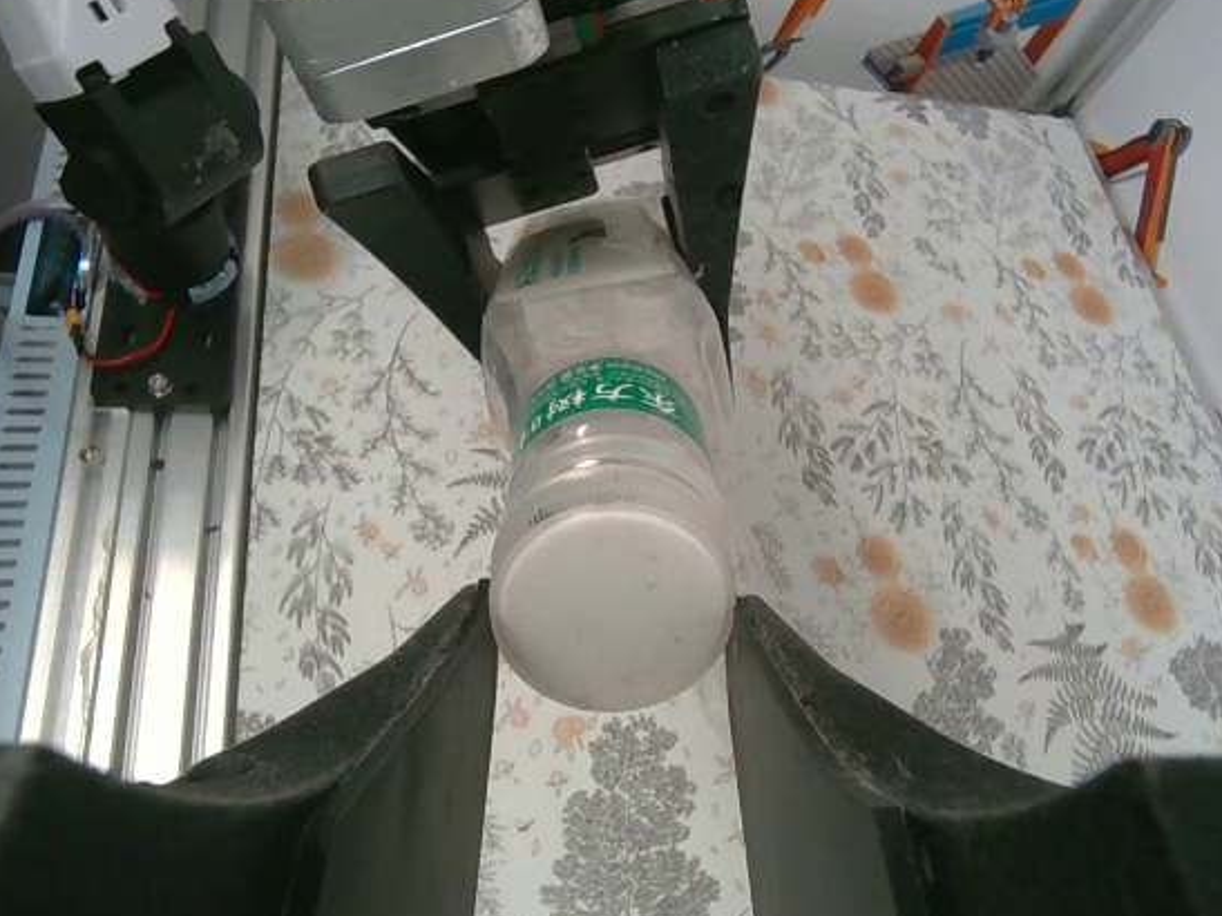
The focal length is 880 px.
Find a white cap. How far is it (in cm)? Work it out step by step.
Position in the image: (613, 593)
Endpoints: (493, 615), (730, 572)
Apparent size = √((730 - 493)² + (615 - 572)²) = 241 px
Physical size ≈ 3.7 cm
Depth = focal length × physical size / apparent size = 880 × 3.7 / 241 = 13.5 cm
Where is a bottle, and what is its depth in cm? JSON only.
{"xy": [604, 356], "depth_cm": 18.6}
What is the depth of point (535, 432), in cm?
16.6
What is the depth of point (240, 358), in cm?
51.3
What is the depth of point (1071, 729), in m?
0.536
